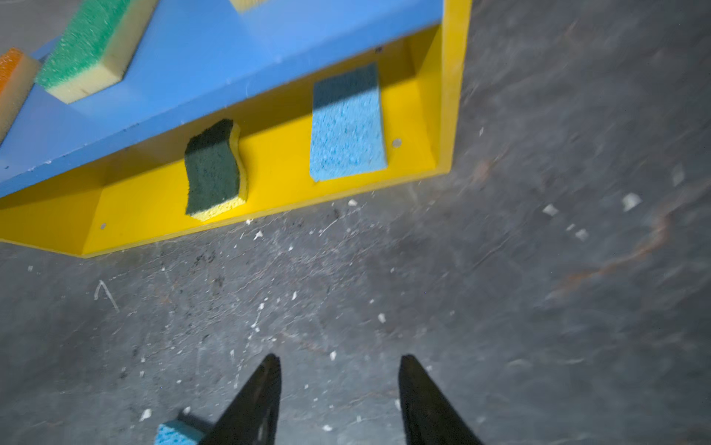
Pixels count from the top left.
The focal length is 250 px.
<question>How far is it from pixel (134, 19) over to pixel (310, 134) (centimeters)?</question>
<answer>Around 16.4 centimeters</answer>
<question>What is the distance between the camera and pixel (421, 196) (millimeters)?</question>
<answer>Around 230 millimeters</answer>
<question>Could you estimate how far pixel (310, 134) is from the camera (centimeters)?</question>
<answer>Around 28.5 centimeters</answer>
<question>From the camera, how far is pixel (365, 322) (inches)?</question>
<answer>Around 8.2 inches</answer>
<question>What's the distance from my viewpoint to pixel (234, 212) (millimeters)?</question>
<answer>Around 282 millimeters</answer>
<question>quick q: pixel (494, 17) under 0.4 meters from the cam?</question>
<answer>Yes</answer>
